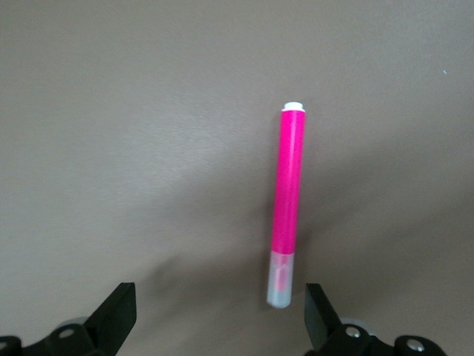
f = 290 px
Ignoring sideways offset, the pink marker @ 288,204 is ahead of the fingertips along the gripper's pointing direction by 0.7 inches.
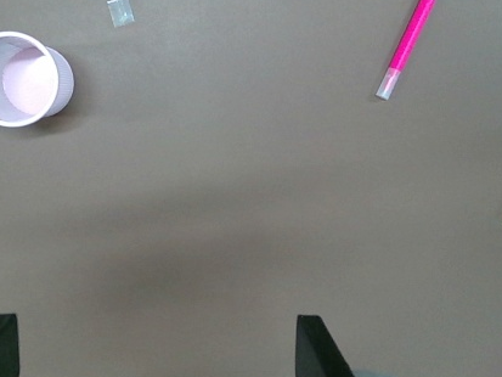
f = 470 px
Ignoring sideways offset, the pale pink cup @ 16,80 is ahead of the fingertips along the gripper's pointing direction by 14.7 inches.
